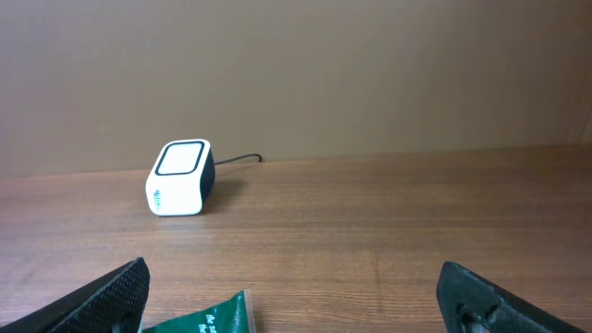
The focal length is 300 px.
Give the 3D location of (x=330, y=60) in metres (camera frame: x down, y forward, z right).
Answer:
(-0.192, 0.548, 0.068)

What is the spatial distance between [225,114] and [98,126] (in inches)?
11.05

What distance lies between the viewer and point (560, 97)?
0.552m

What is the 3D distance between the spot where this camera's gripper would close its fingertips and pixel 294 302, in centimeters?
23.9

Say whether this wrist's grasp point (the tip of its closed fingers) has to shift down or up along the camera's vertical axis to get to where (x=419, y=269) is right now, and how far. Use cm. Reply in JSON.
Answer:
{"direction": "down", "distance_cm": 8.2}

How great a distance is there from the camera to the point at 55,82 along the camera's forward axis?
59.9 cm

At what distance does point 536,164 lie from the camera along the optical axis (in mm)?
531

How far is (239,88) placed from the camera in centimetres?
58.2

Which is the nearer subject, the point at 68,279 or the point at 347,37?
the point at 68,279

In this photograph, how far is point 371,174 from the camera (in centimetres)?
55.1

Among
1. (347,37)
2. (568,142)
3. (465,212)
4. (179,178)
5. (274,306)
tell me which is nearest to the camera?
(274,306)

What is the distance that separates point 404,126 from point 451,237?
27.7 centimetres

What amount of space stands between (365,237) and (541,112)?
460 millimetres

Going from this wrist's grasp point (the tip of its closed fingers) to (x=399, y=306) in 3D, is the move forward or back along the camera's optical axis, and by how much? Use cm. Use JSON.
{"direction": "forward", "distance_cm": 19.8}

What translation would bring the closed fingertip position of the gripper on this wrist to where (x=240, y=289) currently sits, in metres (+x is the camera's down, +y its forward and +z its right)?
(0.103, 0.238, -0.059)

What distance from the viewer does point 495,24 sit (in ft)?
1.658

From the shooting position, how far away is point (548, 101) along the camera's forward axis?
21.87 inches

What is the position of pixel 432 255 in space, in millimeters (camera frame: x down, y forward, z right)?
(106, 351, 164)

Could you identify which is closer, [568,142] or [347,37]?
[347,37]

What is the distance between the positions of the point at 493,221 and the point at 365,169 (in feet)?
0.737

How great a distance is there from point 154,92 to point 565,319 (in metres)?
0.677

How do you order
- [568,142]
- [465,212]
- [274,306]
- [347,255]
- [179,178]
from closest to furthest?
[274,306]
[347,255]
[465,212]
[179,178]
[568,142]

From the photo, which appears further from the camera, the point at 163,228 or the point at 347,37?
the point at 347,37

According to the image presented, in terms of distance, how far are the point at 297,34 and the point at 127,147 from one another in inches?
17.18

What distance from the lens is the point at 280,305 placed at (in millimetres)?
307

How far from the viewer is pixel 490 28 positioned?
20.00 inches

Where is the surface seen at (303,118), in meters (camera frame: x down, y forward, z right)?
(-0.093, 0.601, 0.021)
